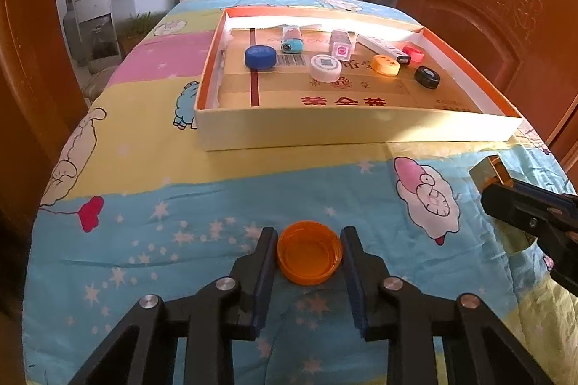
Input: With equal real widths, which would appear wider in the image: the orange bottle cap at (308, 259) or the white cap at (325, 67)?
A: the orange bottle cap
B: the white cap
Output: A
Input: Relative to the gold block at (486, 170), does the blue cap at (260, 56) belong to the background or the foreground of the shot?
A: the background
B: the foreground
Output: A
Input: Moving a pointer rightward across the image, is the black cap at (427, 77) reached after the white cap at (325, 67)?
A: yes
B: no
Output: A
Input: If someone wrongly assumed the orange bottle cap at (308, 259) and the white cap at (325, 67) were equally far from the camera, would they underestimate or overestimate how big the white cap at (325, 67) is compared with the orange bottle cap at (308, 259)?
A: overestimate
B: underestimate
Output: B
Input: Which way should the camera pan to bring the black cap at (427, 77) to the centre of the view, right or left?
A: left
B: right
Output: B
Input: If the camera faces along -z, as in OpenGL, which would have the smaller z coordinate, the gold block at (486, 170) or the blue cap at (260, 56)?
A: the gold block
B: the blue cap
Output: B
